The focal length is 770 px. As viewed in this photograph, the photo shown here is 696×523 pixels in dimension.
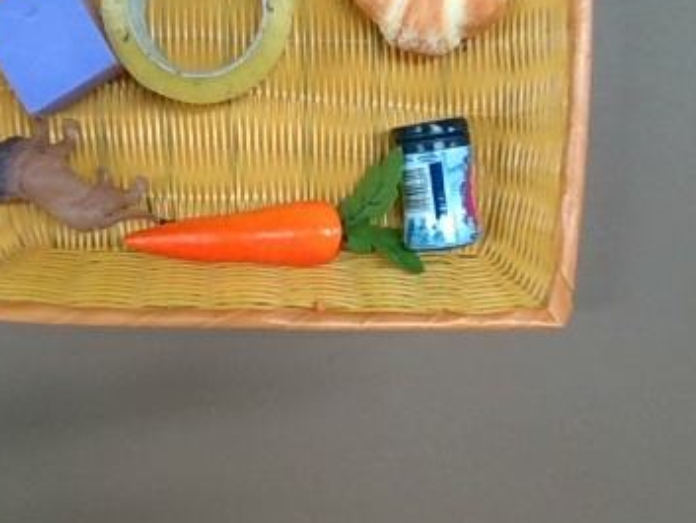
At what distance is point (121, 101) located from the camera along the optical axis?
496 mm

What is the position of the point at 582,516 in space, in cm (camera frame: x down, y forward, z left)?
(18.8, 56.5, -17.3)

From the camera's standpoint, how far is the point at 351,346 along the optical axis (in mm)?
534

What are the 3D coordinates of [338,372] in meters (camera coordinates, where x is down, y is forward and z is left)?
(0.078, 0.536, 0.007)

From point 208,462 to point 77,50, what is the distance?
292 mm

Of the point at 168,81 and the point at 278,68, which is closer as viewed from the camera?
the point at 168,81

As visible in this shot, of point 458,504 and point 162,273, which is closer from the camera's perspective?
point 162,273

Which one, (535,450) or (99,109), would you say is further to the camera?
(535,450)

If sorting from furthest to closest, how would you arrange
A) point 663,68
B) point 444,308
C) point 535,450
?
point 535,450 → point 663,68 → point 444,308

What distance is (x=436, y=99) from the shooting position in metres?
0.51

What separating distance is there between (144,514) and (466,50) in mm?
393

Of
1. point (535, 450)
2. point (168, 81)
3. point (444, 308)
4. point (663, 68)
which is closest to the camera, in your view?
point (168, 81)

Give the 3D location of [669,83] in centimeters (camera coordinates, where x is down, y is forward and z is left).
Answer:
(-11.6, 52.0, -21.1)

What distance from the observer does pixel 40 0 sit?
0.42 m

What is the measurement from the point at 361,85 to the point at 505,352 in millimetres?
208

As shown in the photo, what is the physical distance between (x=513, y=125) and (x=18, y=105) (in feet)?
1.05

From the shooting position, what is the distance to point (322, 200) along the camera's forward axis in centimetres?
51.3

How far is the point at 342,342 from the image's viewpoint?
0.53 m

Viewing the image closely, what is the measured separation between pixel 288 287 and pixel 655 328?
0.860ft

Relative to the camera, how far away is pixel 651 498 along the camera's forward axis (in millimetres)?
567

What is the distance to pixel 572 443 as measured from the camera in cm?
55.6

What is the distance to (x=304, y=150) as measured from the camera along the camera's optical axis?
510 millimetres

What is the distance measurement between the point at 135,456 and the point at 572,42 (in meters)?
0.40
